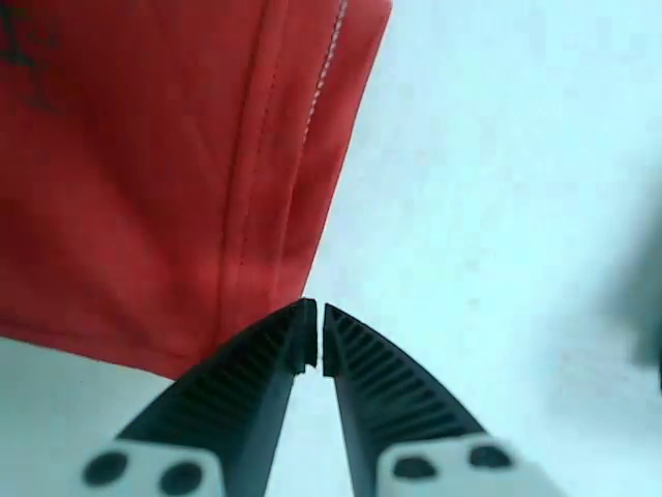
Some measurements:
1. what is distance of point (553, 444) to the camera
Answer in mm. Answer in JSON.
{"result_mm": 191}
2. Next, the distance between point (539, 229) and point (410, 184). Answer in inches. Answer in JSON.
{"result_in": 1.9}
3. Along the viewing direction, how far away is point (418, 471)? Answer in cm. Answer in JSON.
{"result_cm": 7.5}
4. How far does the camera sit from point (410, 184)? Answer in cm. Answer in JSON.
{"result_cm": 16.3}
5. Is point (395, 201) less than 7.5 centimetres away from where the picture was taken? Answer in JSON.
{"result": false}
